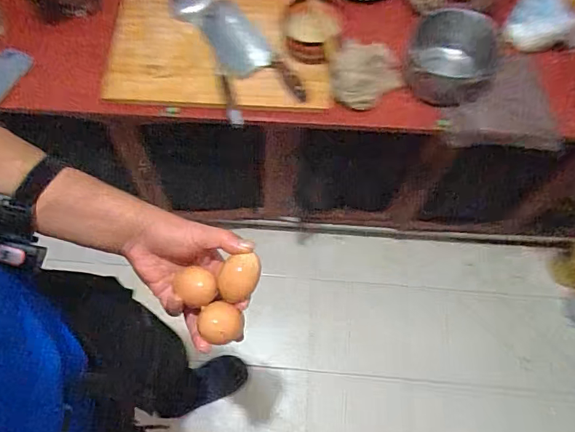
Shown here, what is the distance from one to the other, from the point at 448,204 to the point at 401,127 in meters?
0.56

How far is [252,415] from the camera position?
1391 millimetres

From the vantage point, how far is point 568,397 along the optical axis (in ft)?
4.87

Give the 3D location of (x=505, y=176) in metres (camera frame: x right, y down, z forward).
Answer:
(0.595, -0.106, 1.330)

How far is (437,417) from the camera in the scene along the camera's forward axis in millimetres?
1438

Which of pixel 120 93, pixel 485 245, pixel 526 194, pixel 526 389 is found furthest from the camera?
pixel 485 245

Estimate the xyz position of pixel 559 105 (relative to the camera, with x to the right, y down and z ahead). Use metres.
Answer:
(0.566, -0.229, 1.030)

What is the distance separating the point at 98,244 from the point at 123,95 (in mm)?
549

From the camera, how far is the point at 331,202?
149.6 cm

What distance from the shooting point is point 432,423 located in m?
1.43

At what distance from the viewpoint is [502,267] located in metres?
1.63

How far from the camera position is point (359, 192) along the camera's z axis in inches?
57.54

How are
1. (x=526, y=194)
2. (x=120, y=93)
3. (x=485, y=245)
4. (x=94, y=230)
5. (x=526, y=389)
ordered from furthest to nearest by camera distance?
(x=485, y=245) → (x=526, y=389) → (x=526, y=194) → (x=120, y=93) → (x=94, y=230)

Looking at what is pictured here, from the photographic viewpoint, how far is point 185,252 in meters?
0.48

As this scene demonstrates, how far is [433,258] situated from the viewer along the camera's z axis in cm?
164.6

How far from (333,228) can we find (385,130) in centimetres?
66.3

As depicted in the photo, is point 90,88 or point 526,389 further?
point 526,389

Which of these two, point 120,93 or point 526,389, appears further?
point 526,389

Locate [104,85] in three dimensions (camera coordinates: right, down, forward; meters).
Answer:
(-0.379, -0.269, 0.934)

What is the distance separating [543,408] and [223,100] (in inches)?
53.62

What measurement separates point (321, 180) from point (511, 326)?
2.630 ft

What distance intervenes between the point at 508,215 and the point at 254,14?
91.5 centimetres

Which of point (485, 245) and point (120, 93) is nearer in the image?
point (120, 93)
